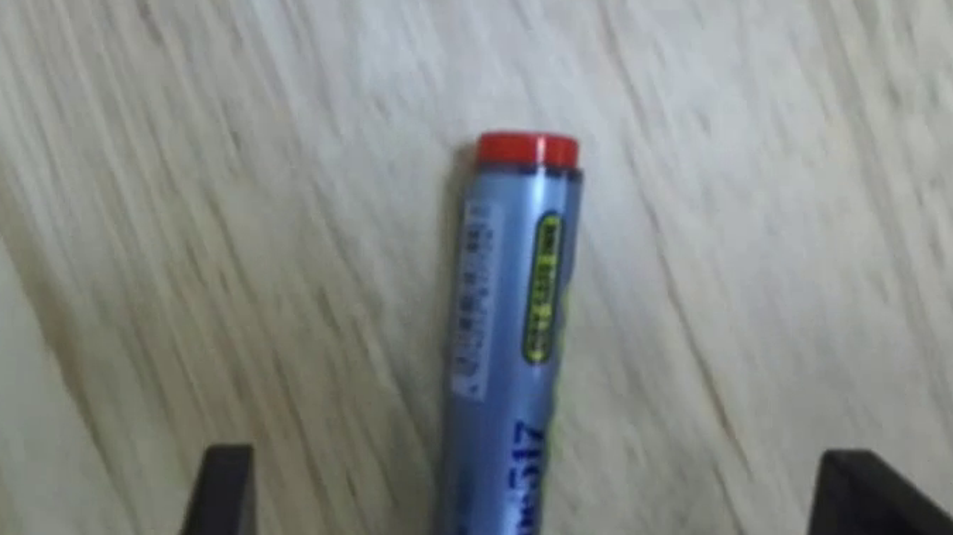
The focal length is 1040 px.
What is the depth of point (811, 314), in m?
0.187
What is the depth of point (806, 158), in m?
0.183
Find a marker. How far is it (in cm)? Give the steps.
Position in the image: (518, 223)
Edges: (445, 421), (550, 432)
Span in pixels = √((550 − 445)² + (432 − 421)²) = 106 px
Real span ≈ 1.7 cm
Distance = focal length × real span / span in pixels = 1040 × 1.7 / 106 = 16.7 cm
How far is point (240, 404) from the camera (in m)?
0.184
